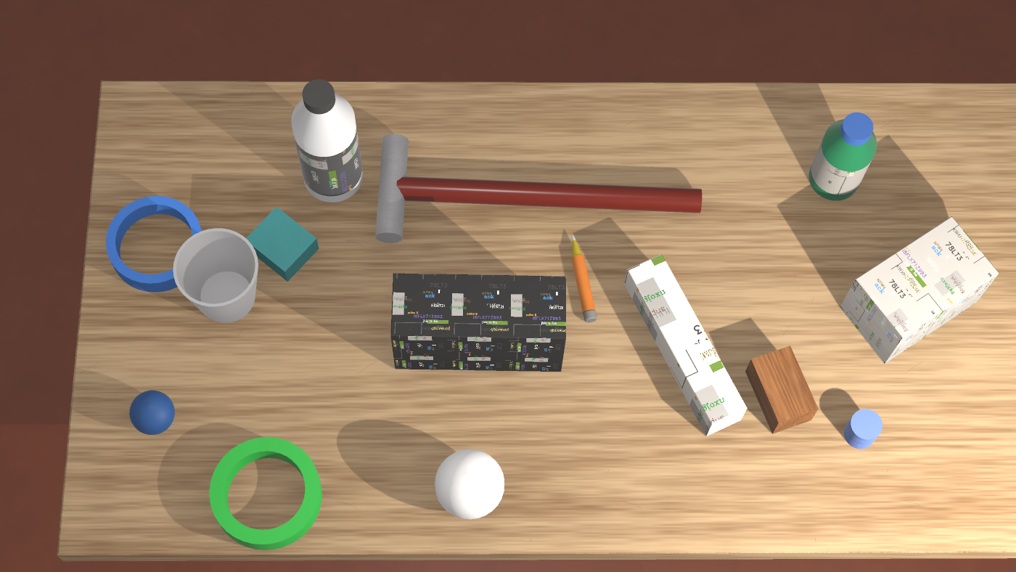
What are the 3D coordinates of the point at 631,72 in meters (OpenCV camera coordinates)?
(0.183, -0.316, 2.484)

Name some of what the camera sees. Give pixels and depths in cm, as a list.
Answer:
- ball (469, 484): 154.6 cm
- cup (218, 274): 168.3 cm

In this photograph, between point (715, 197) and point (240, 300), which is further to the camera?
point (715, 197)

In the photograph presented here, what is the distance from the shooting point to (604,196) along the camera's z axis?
1.700 meters

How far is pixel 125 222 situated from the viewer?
66.46 inches

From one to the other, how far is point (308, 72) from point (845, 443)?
1.144m

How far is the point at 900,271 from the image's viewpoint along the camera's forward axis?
63.74 inches

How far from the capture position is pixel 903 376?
5.450 feet

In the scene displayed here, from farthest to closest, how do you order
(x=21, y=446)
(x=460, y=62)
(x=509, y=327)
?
(x=460, y=62)
(x=21, y=446)
(x=509, y=327)

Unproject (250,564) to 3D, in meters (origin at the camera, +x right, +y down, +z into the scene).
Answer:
(-0.338, 0.365, 2.204)

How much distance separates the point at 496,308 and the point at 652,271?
175 mm

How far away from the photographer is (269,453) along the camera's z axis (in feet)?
5.257

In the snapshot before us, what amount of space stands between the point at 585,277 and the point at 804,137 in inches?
11.24

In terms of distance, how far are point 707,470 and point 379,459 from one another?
317 mm

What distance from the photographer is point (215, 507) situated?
1575 millimetres

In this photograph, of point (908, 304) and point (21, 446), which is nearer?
point (908, 304)

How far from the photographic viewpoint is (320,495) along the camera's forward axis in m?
1.590

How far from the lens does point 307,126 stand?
1591 millimetres
